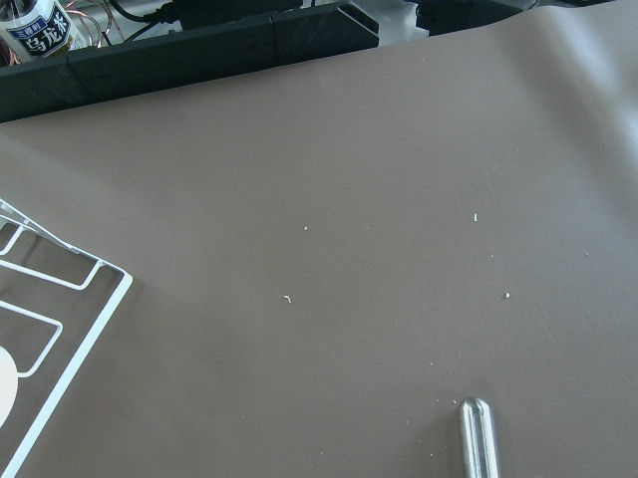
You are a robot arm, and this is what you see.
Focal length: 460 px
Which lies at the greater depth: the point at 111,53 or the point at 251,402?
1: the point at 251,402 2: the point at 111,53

2

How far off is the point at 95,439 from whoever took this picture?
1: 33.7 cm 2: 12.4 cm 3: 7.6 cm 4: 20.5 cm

1

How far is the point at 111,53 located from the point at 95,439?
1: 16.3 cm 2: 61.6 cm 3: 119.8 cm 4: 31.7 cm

4

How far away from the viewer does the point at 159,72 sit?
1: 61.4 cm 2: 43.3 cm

2

